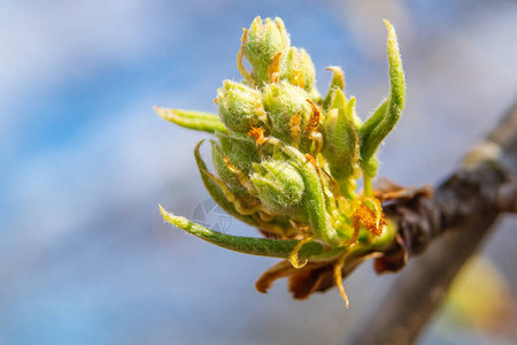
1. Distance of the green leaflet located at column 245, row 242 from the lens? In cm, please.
~7.3 cm
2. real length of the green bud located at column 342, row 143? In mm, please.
~10 mm
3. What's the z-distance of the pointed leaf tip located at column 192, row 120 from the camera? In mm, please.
~85 mm
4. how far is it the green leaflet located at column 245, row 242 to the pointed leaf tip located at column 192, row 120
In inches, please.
~0.7 in
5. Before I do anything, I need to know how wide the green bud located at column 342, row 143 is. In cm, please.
~0.3 cm
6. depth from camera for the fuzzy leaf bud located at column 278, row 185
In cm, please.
~7.2 cm
